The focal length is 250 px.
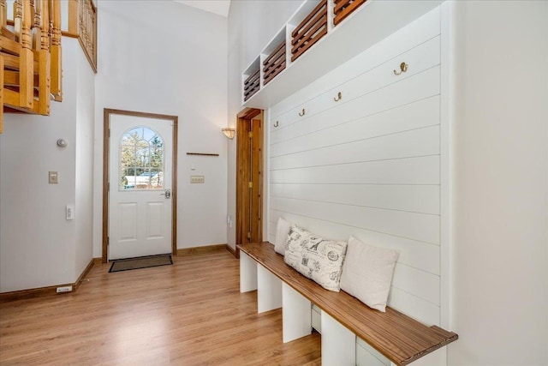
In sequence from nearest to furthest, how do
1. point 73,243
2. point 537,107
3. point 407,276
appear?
point 537,107 → point 407,276 → point 73,243

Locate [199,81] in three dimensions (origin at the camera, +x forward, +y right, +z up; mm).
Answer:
(4223, -1242, 1675)

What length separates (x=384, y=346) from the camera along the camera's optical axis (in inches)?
42.9

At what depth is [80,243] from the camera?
9.75 feet

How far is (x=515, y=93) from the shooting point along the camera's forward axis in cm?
95

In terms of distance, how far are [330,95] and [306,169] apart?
0.64 meters

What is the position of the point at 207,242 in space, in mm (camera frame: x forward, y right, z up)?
(4281, -1116, -993)

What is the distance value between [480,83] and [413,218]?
66 centimetres

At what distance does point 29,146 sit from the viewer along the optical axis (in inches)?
102

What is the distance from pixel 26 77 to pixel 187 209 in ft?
8.93

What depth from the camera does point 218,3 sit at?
424 centimetres

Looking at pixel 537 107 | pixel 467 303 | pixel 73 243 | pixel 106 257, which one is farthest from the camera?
pixel 106 257

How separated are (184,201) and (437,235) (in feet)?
12.0

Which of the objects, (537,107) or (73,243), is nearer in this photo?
(537,107)

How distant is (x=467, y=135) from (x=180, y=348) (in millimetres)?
2160

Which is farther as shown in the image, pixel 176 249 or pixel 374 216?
pixel 176 249

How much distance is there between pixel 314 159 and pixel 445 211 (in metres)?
1.12

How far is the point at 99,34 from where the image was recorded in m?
3.64

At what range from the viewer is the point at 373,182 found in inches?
61.1

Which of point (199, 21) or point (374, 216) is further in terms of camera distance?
point (199, 21)

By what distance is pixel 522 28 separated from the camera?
0.93 m

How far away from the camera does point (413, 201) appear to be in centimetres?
131

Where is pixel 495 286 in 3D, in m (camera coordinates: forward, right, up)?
(1.01, 0.88, -0.41)
